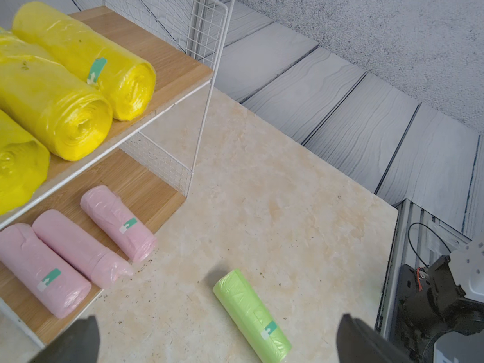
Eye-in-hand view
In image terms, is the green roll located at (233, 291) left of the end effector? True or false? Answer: False
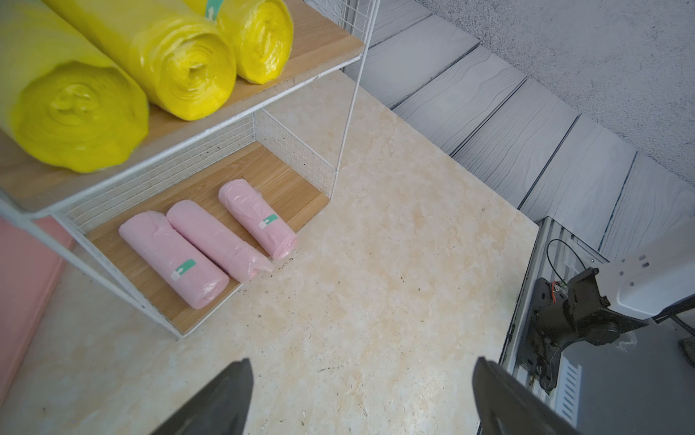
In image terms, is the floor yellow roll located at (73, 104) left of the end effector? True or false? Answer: True
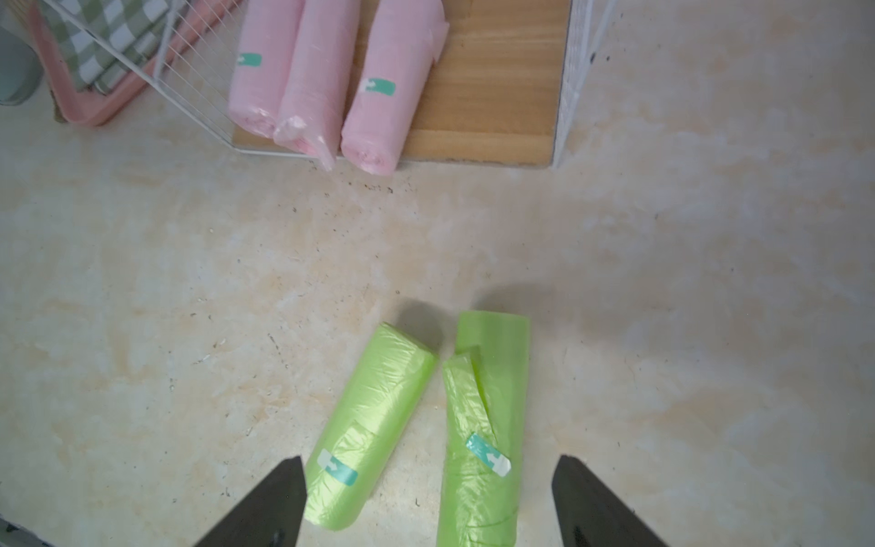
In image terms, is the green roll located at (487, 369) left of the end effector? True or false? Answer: False
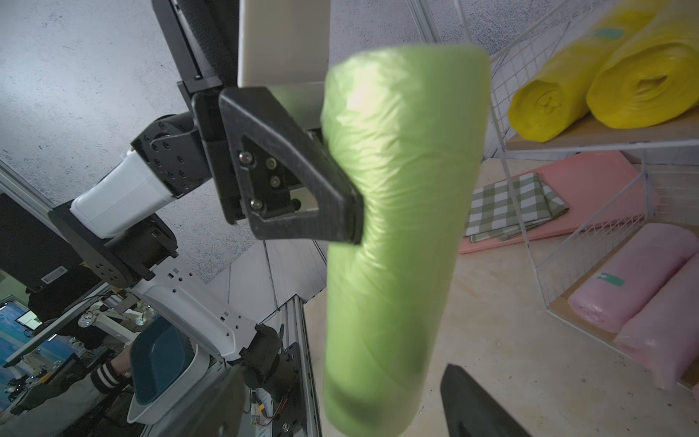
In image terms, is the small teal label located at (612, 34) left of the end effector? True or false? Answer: False
